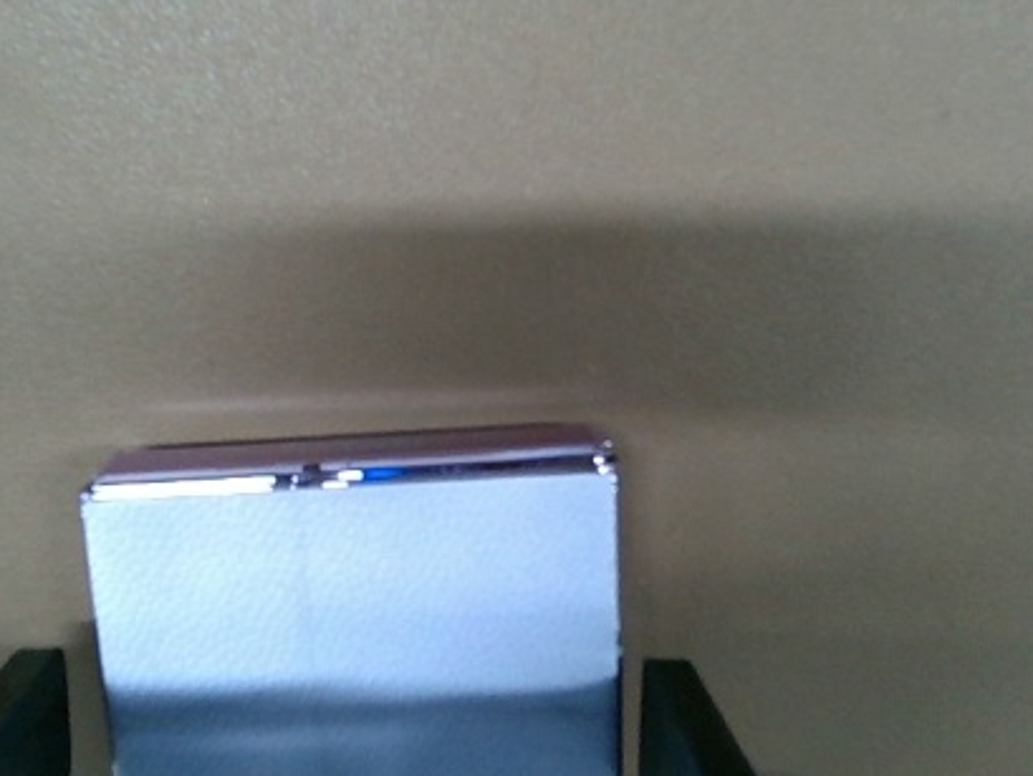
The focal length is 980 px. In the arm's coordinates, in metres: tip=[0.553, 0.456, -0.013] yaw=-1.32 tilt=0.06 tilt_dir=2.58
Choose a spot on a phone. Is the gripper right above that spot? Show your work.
Phone: at (357, 630)
Going straight down, the gripper lands at: (363, 680)
Gap right in the picture: about 0.002 m
Gap up in the picture: about 0.022 m
Picture right, in the arm's axes = (cos(yaw), sin(yaw)) = (cos(-1.32), sin(-1.32)) = (0.248, -0.969)
Picture up, in the arm's axes = (-sin(yaw), cos(yaw)) = (0.969, 0.248)
Move = gap right * picture right + gap up * picture up = 0.002 * (0.248, -0.969) + 0.022 * (0.969, 0.248) = (0.022, 0.004) m
Target = tip + move = (0.553, 0.456) + (0.022, 0.004) = (0.575, 0.460) m
Length of the move = sqrt(0.022^2 + 0.004^2) = 0.022 m
Lined up (within 0.02 m)? 0.022 >= 0.02, so no
